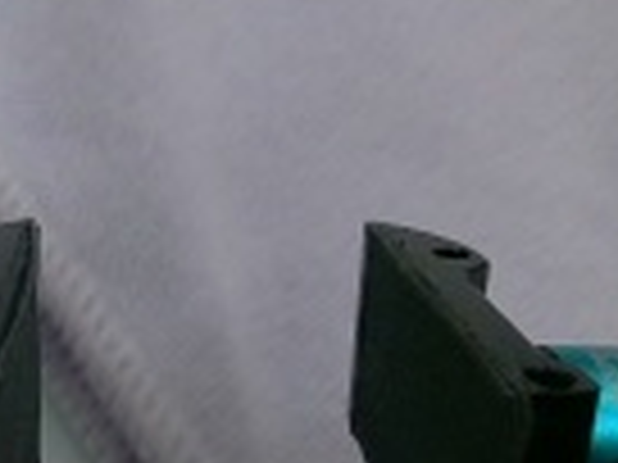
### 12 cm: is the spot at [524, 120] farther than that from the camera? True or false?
true

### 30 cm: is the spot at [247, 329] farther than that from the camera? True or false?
false

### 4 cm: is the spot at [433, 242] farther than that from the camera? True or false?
true

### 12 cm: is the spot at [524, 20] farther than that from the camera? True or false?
true

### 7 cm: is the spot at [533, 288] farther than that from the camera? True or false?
true

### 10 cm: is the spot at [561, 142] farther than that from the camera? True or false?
true

